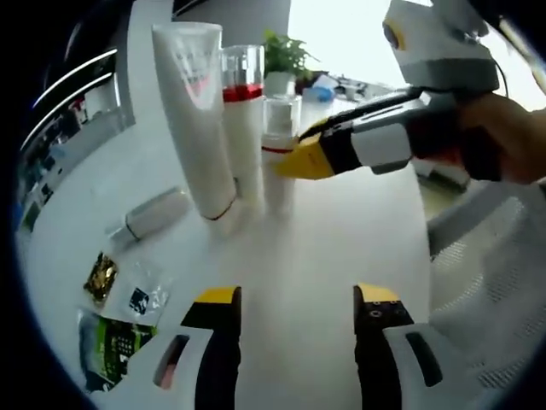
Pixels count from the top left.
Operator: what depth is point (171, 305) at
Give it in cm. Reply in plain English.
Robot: Point (171, 305) is at a depth of 11.5 cm.
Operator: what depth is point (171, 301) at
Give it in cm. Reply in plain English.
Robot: Point (171, 301) is at a depth of 11.8 cm.
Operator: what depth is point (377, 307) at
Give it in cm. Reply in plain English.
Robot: Point (377, 307) is at a depth of 7.8 cm.
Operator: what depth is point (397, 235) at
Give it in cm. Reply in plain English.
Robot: Point (397, 235) is at a depth of 18.3 cm.
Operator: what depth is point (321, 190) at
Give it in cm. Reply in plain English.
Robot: Point (321, 190) is at a depth of 23.2 cm.
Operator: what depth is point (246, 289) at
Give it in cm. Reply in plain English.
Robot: Point (246, 289) is at a depth of 13.7 cm.
